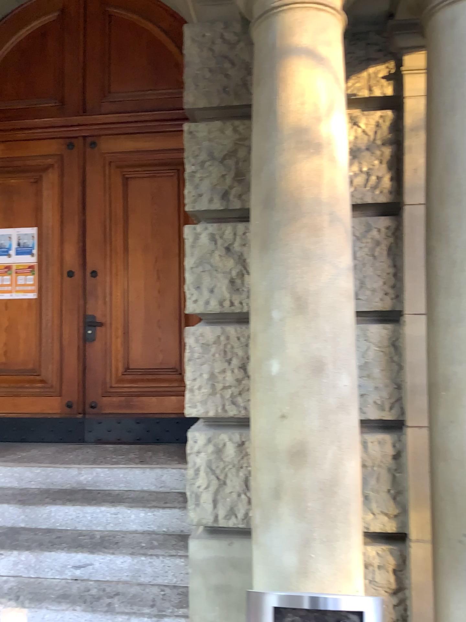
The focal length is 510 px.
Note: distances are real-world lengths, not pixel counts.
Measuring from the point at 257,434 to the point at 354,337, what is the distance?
799 mm

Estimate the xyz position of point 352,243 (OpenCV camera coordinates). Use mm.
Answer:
(572, -292, 2457)

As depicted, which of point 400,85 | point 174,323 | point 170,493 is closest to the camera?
point 400,85

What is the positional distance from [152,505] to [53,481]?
2.50 ft

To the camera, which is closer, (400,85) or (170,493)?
(400,85)

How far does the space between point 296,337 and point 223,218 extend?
37.6 inches

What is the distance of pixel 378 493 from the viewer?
7.82 feet

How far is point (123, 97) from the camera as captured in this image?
4.38 meters

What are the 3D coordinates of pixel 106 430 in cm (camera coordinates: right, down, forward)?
(-102, 103, 420)

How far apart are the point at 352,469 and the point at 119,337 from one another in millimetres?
2815

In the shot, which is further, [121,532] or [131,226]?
[131,226]

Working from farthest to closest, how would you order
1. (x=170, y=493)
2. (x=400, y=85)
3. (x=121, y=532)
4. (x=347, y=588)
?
(x=170, y=493) > (x=121, y=532) > (x=400, y=85) > (x=347, y=588)

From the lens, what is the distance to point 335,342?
184cm

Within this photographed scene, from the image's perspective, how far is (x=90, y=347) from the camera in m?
4.32

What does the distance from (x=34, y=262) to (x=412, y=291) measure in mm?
3272

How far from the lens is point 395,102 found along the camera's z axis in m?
2.44

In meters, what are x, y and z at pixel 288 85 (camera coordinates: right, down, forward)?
(0.21, -0.80, 1.88)

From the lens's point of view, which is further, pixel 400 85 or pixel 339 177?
pixel 400 85

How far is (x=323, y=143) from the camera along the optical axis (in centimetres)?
189

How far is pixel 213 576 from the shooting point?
2.46 m

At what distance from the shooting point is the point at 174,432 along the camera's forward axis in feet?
13.5

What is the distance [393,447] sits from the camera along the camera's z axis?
2385 millimetres

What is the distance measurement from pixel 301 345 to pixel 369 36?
1.64 metres
